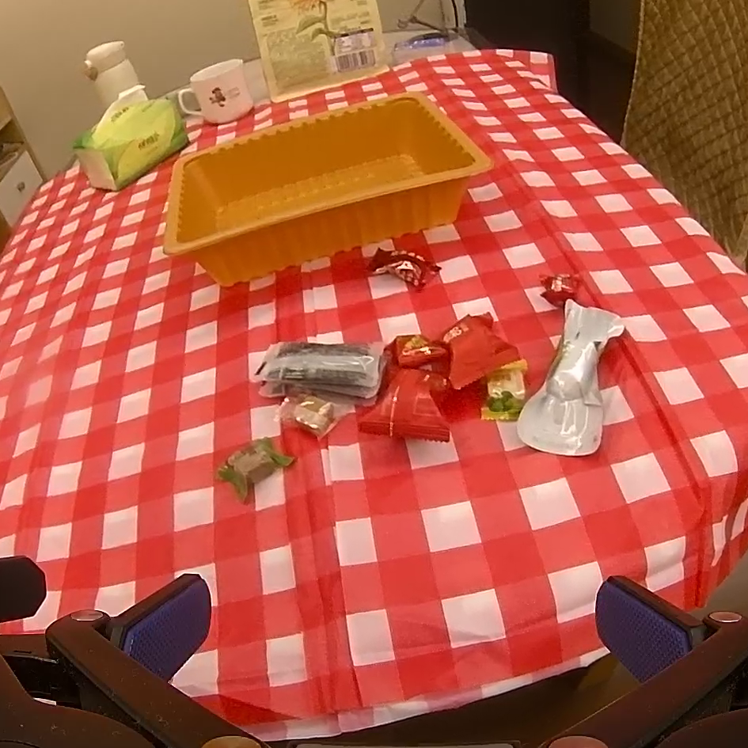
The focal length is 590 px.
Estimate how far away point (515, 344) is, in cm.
40.2
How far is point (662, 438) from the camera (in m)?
0.337
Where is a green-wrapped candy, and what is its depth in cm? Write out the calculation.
Location: (254, 465)
Endpoints: (230, 484), (277, 446)
Size in pixels = sqrt((277 - 230)^2 + (484 - 446)^2) = 60 px
True size: about 3.9 cm
Depth = focal length * true size / size in pixels = 590 * 3.9 / 60 = 38.4 cm
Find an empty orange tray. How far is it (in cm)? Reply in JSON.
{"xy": [460, 165], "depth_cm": 48.1}
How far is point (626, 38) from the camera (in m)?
2.523
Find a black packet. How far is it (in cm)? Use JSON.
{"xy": [322, 370], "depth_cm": 38.4}
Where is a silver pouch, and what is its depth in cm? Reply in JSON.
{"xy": [572, 389], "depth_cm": 34.3}
